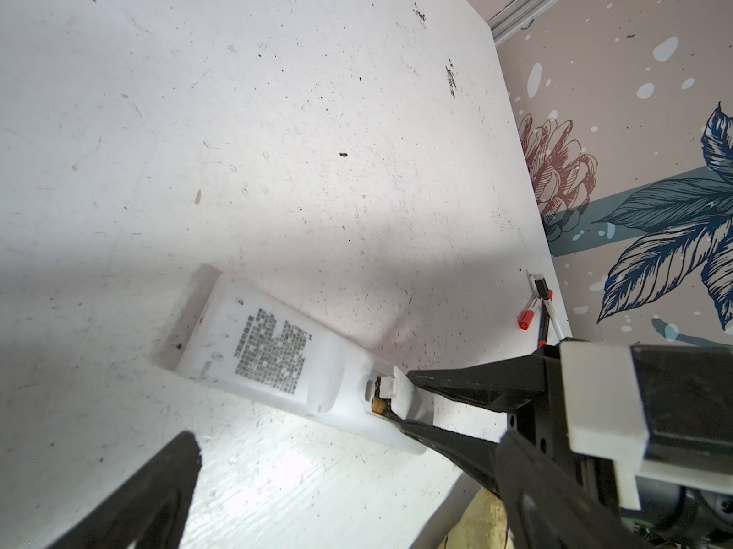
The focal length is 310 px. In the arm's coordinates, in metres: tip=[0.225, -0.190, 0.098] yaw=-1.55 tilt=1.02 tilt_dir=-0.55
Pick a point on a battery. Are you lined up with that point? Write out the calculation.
Battery: pixel (378, 405)
Where the gripper would land, going straight down: (226, 422)
Error right in the image ≈ 0.085 m
Error up in the image ≈ 0.005 m
Image right, in the arm's axes = (cos(yaw), sin(yaw)) = (cos(-1.55), sin(-1.55)) = (0.021, -1.000)
Image up, in the arm's axes = (-sin(yaw), cos(yaw)) = (1.000, 0.021)
Move = error right × image right + error up × image up = 0.085 × (0.021, -1.000) + 0.005 × (1.000, 0.021) = (0.007, -0.085) m
Target = tip + move = (0.225, -0.190) + (0.007, -0.085) = (0.232, -0.275) m
Distance to move = √(0.007² + (-0.085)²) = 0.085 m
Lined up (within 0.02 m)? 0.085 ≥ 0.02, so no
